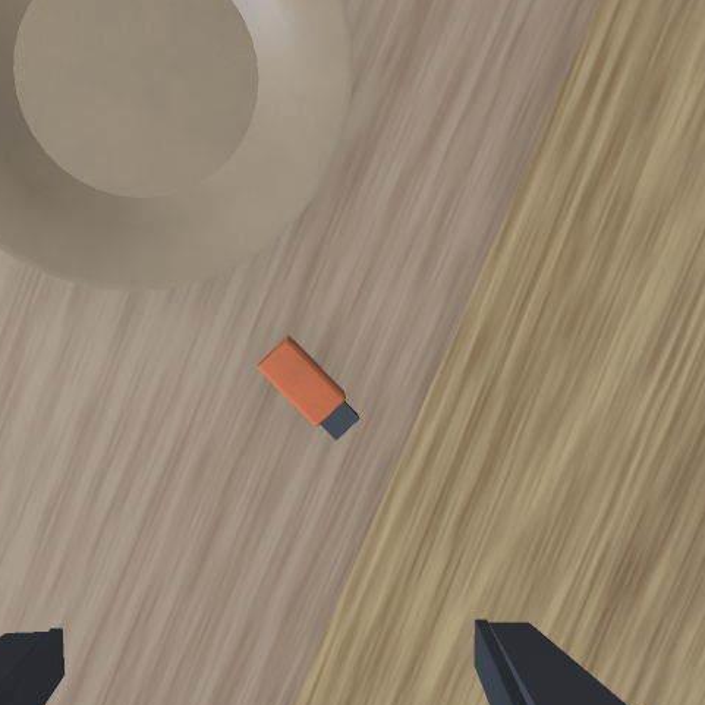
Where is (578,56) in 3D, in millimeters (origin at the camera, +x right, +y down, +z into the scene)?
(94, -123, 270)

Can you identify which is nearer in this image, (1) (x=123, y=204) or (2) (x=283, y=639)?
(1) (x=123, y=204)

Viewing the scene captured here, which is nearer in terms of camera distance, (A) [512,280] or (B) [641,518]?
(A) [512,280]

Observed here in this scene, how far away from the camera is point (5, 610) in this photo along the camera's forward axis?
11.18 inches

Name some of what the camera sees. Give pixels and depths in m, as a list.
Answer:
- plug (308, 387): 0.264 m

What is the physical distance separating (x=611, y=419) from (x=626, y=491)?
35mm

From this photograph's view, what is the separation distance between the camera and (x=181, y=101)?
0.834ft

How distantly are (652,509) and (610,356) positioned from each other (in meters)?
0.075

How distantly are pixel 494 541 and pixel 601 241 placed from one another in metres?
0.142

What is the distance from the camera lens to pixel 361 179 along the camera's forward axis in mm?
269

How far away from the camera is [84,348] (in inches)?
10.62

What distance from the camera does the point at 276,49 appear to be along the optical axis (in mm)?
251

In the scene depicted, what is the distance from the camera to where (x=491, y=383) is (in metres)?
0.288

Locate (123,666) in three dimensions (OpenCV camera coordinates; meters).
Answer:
(-0.102, 0.140, 0.292)

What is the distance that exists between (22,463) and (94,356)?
0.182 ft

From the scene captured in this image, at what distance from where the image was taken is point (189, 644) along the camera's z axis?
29.3cm

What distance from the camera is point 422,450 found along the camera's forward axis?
290 mm
